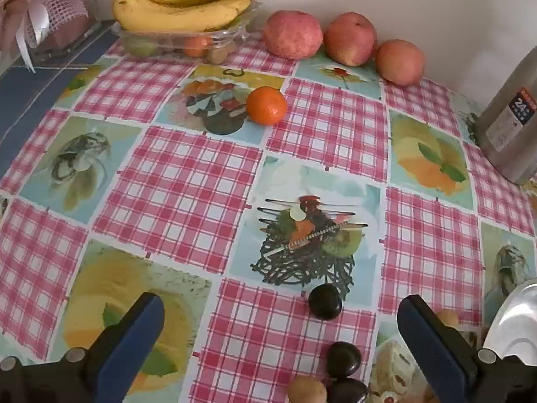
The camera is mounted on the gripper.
Prompt: For a two-finger grasp, how wide is the orange @ (267, 103)? Reply in plain English.
Response: 0.039 m wide.

Prompt: What's the camera's distance to the orange @ (267, 103)? Reply in plain English.
Response: That's 0.250 m.

Prompt: What's the z-distance of the tall stainless steel kettle @ (503, 130) from the camera? Reply in plain English.
Response: It's roughly 0.277 m from the lens.

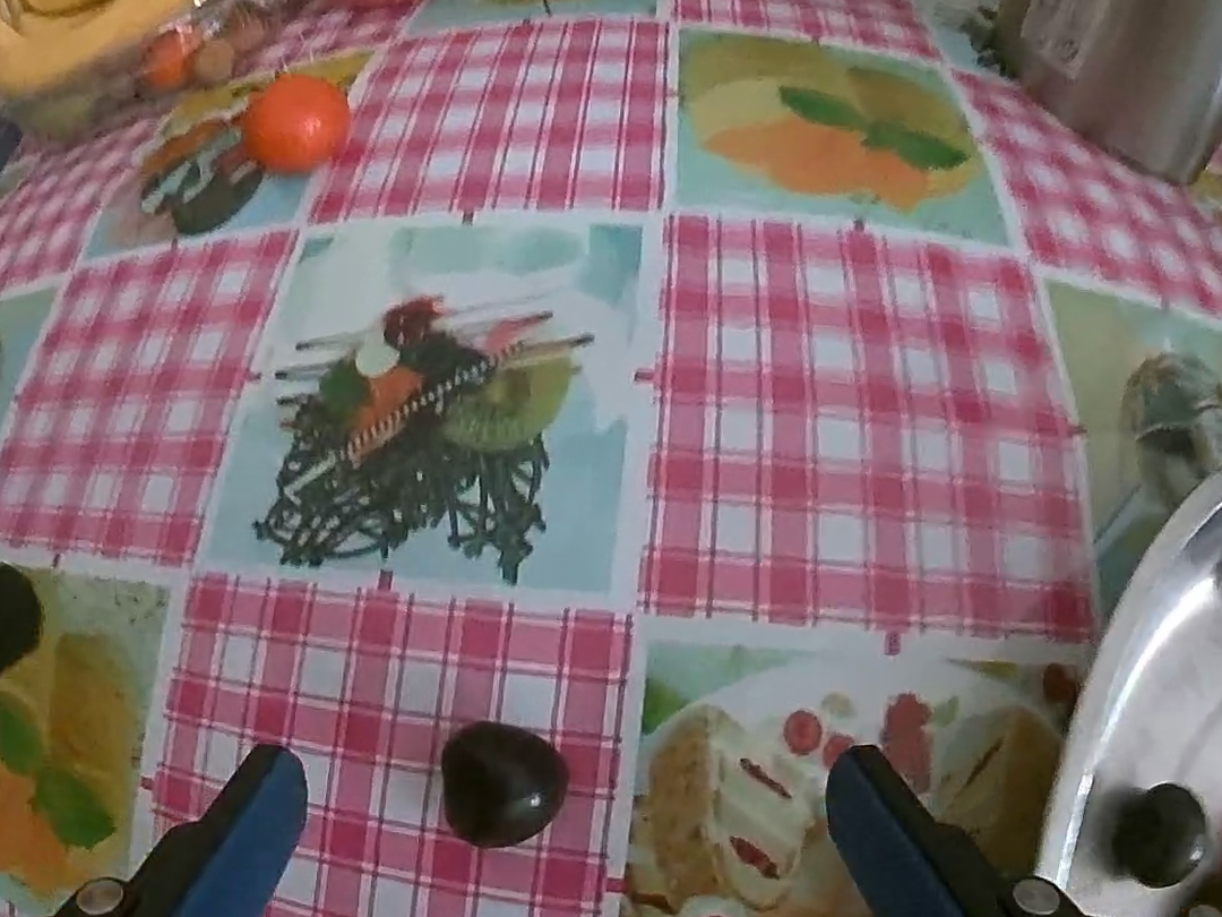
Prompt: For a two-finger grasp, how wide is the small dark round fruit @ (505, 777)? Reply in plain English.
Response: 0.026 m wide.

Prompt: What's the camera's distance to the small dark round fruit @ (505, 777)? Reply in plain English.
Response: That's 0.136 m.

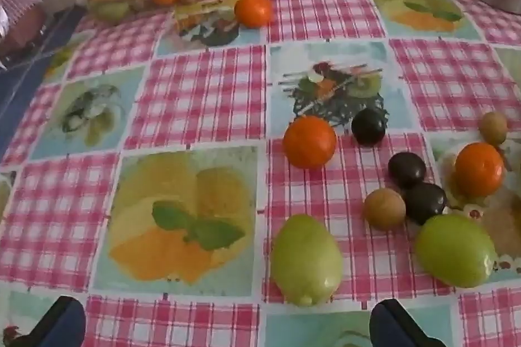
Prompt: For a two-finger grasp, how wide is the green fruit @ (306, 258)? Reply in plain English.
Response: 0.039 m wide.

Prompt: What's the camera's distance to the green fruit @ (306, 258)? Reply in plain English.
Response: That's 0.172 m.

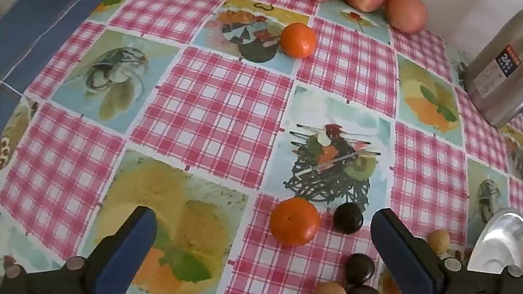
Prompt: What's the camera's distance to the orange @ (295, 219)? Reply in plain English.
Response: That's 0.174 m.

